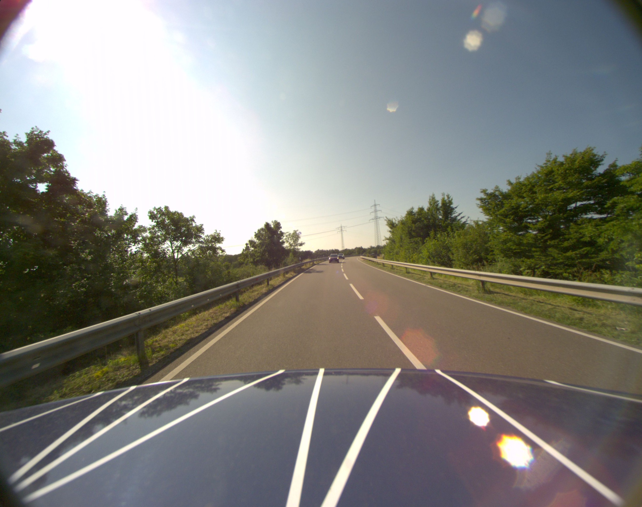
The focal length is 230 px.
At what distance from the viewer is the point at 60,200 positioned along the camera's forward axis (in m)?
5.72

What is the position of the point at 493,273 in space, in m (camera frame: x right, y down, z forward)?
(8.12, 0.82, 10.73)

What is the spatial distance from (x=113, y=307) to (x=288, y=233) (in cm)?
3281

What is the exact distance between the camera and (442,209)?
21742 mm

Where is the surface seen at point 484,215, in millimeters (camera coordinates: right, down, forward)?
(8541, -2125, 11884)

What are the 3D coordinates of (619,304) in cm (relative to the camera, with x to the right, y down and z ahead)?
(535, 87, 406)

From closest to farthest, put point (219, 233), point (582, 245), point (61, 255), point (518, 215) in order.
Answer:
1. point (61, 255)
2. point (582, 245)
3. point (518, 215)
4. point (219, 233)

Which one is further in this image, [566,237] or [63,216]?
[566,237]

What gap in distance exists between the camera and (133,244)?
832 cm

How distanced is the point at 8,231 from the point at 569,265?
15.9 m

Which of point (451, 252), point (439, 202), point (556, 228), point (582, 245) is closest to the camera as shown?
point (582, 245)

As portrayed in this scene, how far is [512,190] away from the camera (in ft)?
35.6

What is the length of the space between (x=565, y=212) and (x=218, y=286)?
15.4 metres

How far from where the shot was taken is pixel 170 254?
1190 cm

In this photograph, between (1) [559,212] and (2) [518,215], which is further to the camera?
(2) [518,215]

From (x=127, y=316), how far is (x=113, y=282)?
42.9 inches

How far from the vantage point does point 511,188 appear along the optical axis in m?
11.3

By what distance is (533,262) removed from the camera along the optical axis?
32.7 ft

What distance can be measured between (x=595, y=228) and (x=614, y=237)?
1.28 meters

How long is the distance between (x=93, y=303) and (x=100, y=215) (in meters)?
3.91

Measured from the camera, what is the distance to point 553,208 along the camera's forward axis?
8972 mm

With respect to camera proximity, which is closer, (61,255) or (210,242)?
(61,255)

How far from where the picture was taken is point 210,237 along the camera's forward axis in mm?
12398
